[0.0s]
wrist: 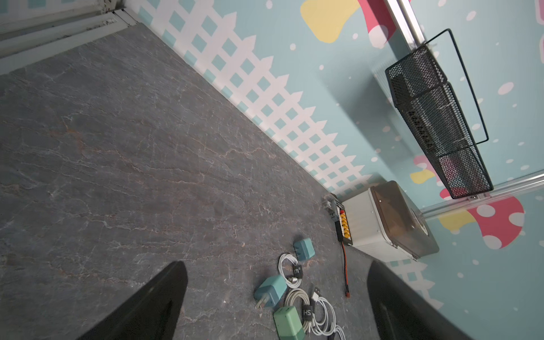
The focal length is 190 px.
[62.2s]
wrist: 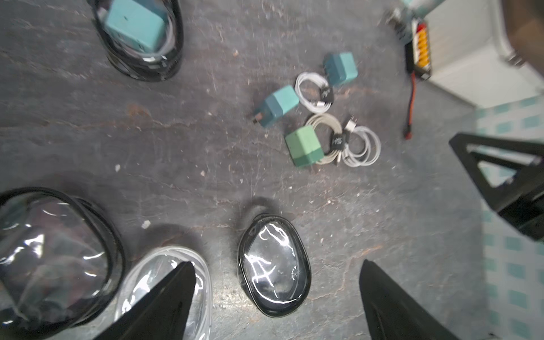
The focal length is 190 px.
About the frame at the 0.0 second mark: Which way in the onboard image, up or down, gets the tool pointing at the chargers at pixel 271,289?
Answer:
down
